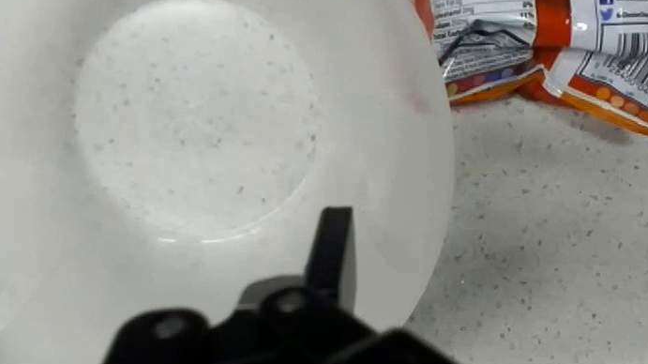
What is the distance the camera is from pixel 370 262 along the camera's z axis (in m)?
0.27

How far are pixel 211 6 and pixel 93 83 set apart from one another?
0.195ft

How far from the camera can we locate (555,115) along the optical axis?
0.981 ft

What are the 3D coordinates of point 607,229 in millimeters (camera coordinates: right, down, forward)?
(134, 23, 312)

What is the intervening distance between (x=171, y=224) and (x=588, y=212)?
0.19 metres

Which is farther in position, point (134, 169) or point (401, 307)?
point (134, 169)

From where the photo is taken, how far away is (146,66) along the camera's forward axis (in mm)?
298

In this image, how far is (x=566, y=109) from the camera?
0.30m

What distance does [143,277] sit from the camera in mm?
314

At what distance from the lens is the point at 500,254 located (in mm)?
319

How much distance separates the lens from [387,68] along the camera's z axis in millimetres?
259

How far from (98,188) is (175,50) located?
7.0 cm

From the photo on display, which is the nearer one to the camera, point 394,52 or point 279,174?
point 394,52

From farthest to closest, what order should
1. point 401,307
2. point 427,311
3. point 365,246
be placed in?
point 427,311 > point 365,246 > point 401,307

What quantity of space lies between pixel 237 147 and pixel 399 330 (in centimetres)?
21.3

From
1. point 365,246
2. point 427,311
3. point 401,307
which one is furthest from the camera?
point 427,311

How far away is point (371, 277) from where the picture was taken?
262 millimetres

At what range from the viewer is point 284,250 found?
309 millimetres

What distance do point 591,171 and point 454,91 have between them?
88 millimetres

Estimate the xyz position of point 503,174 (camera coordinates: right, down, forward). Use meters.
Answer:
(0.082, -0.004, 0.308)

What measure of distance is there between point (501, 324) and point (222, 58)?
179mm

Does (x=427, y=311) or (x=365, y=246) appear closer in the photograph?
(x=365, y=246)

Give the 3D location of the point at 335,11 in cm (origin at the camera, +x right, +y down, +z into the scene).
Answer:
(0.5, -6.6, 26.7)
